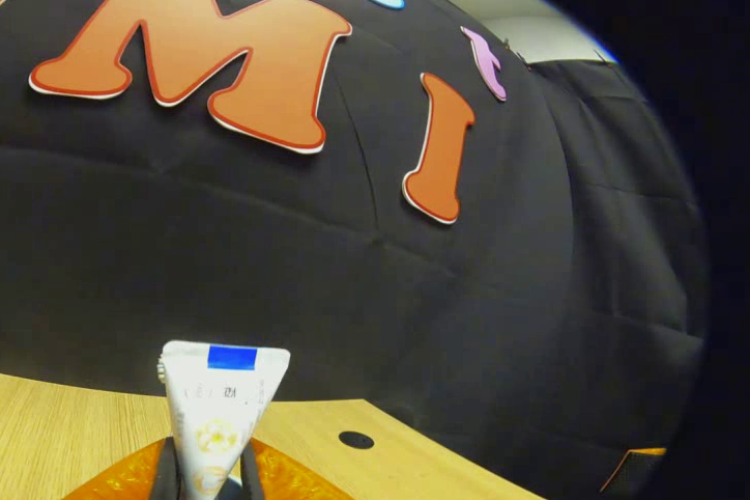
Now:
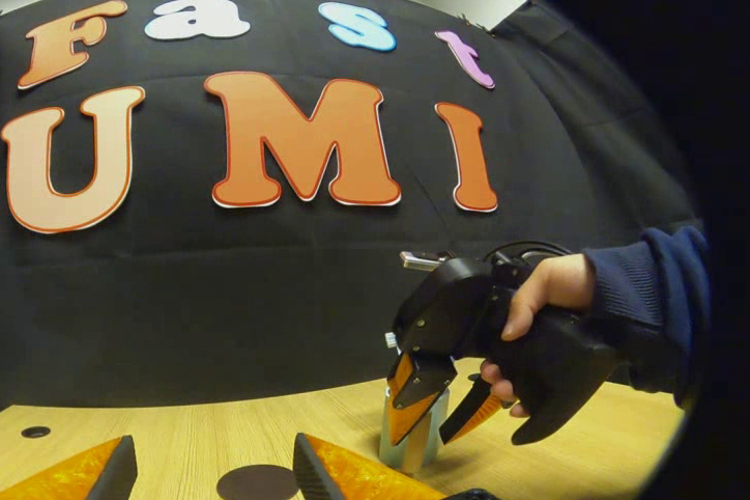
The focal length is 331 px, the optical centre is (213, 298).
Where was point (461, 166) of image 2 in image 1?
[427, 152]
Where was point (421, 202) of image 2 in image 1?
[351, 170]
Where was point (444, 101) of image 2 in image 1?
[437, 75]
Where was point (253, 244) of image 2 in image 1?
[54, 151]
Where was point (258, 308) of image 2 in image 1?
[31, 249]
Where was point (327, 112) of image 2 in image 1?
[258, 17]
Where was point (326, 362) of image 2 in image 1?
[119, 356]
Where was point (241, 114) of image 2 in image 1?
out of view
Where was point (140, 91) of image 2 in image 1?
out of view
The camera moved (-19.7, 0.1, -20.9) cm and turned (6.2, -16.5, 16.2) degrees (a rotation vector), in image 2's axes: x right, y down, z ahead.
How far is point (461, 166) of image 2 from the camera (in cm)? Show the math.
In image 1: (427, 152)
Lens distortion: too large to triangulate
Depth ≈ 56.5 cm
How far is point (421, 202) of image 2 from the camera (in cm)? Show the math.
In image 1: (351, 170)
Lens distortion: too large to triangulate
Depth ≈ 58.3 cm
